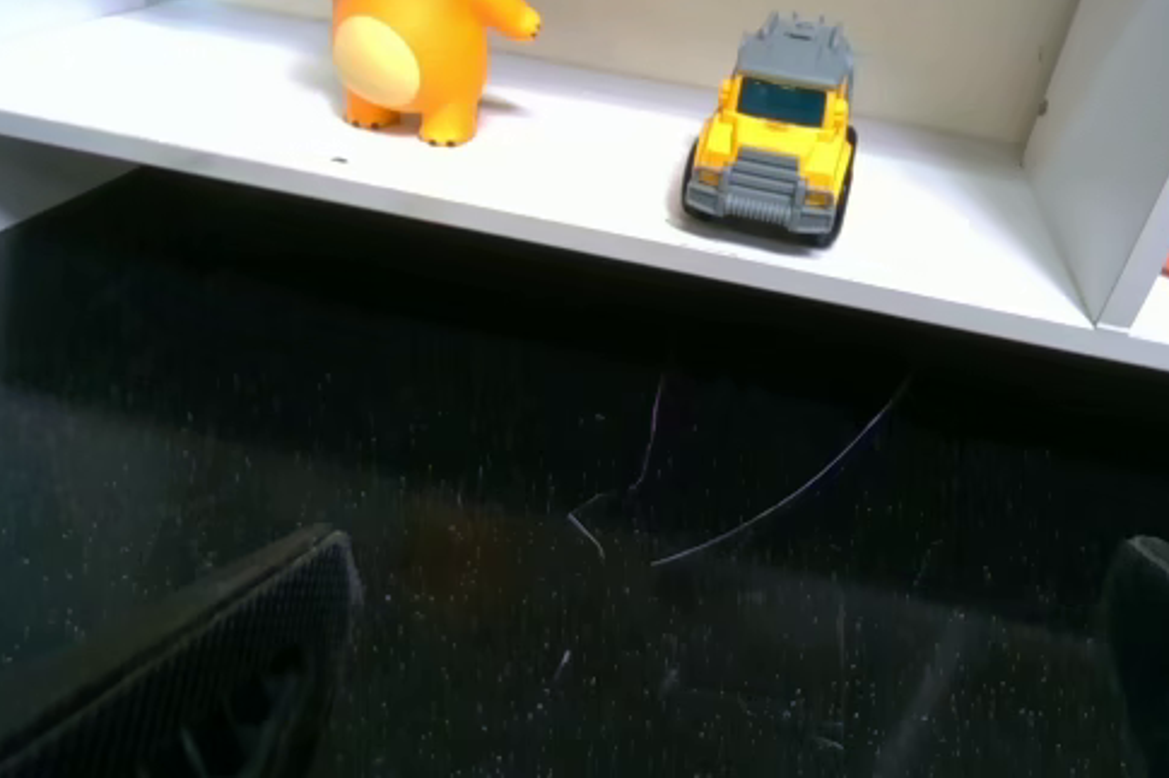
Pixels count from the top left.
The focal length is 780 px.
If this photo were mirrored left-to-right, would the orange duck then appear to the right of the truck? yes
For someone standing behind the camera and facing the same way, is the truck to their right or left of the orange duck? right
